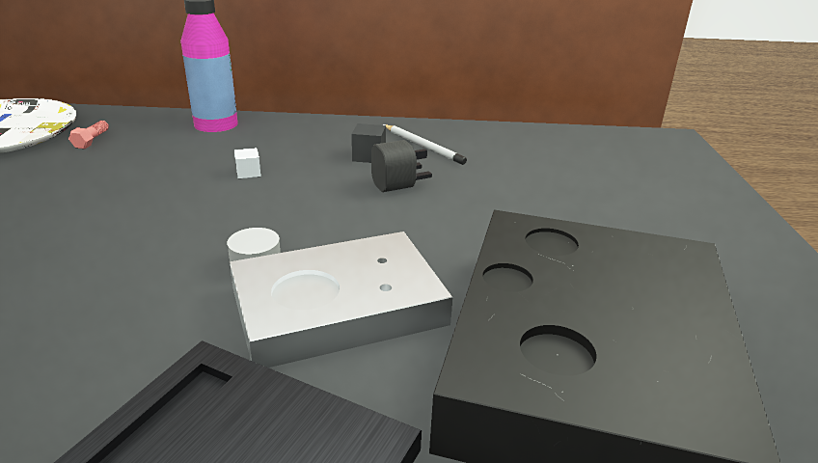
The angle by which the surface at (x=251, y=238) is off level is 0 degrees.
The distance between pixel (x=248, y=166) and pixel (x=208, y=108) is 5.3in.
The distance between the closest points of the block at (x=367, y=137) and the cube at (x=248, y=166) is 3.7in.
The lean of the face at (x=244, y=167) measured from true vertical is 0 degrees.
